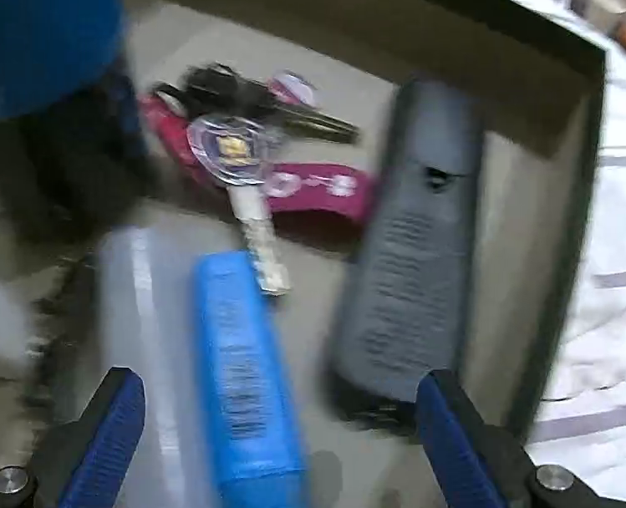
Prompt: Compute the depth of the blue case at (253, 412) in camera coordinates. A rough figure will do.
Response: 5 inches.

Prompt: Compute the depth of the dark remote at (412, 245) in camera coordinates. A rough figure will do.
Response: 7 inches.

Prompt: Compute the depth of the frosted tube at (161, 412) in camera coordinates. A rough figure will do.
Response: 5 inches.

